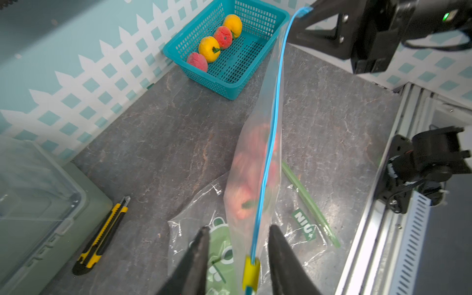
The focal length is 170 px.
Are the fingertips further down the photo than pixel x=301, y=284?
No.
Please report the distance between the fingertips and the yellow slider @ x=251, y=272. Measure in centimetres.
About 1.7 cm straight-line.
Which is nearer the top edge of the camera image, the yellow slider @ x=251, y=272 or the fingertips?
The fingertips are nearer the top of the camera image than the yellow slider @ x=251, y=272.
